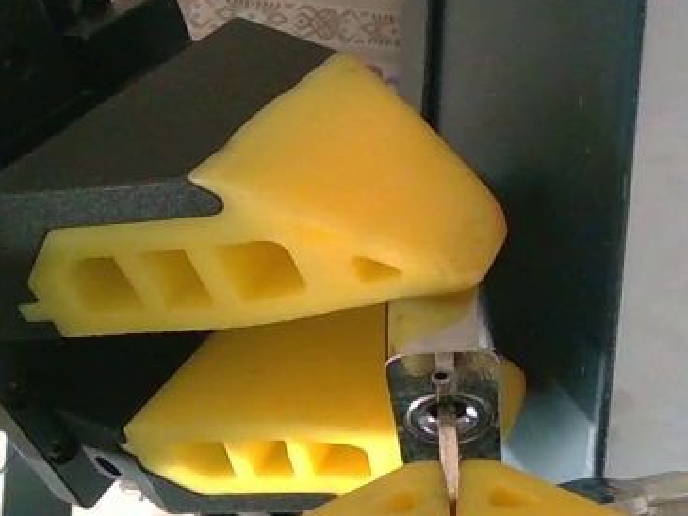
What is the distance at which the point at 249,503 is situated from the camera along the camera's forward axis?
0.14m

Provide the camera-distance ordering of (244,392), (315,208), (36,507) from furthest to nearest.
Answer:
(36,507) > (244,392) > (315,208)

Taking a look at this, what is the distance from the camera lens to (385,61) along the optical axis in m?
0.73

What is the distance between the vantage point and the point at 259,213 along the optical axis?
9.2cm

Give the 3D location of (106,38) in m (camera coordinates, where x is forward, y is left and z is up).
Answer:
(0.136, 0.042, 0.040)

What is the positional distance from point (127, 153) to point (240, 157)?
0.66 inches

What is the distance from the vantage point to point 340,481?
127 mm

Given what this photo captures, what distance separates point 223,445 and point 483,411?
2.18 inches

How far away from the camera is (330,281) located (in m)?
0.10

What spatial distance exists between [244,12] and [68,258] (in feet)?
2.01

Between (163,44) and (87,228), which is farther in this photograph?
(163,44)

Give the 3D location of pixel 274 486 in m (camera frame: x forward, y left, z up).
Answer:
(0.132, 0.012, -0.039)

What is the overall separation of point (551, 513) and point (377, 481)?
0.02 metres

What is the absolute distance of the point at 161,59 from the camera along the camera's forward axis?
0.480ft

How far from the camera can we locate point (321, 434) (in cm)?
11.9

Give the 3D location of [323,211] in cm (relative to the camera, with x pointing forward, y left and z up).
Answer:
(9.2, 0.2, 0.6)

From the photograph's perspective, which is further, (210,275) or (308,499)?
(308,499)

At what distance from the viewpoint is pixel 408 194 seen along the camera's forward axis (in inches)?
3.79

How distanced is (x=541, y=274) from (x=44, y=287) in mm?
79

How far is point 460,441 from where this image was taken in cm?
10.1

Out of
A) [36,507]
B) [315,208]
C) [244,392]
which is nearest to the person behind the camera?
[315,208]

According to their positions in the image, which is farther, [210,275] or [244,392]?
[244,392]
